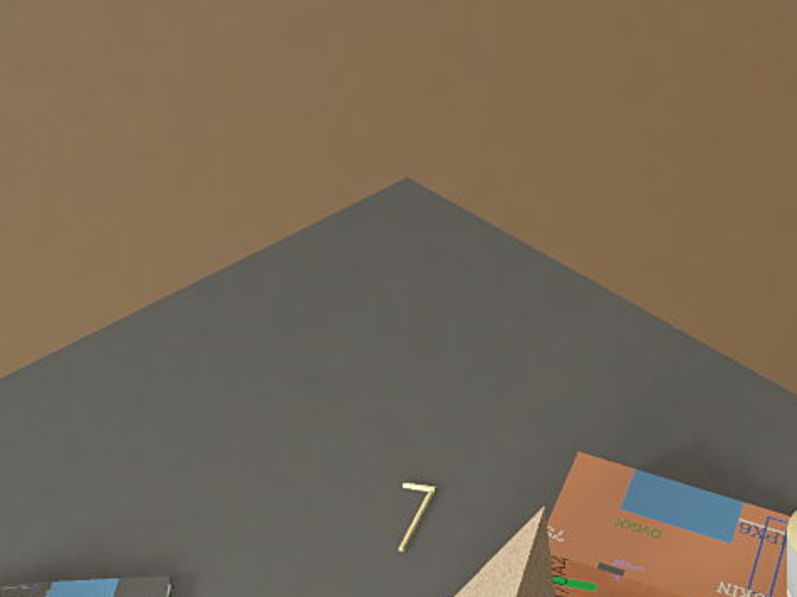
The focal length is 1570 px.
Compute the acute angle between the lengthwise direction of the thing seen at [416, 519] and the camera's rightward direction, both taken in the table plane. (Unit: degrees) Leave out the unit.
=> 69
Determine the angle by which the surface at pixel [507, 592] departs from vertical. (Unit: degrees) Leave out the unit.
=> 38
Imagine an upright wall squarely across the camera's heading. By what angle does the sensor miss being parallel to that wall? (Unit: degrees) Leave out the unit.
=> 34
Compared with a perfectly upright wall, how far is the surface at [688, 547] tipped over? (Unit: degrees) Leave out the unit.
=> 78
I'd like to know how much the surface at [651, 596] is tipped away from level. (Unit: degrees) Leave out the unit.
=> 90
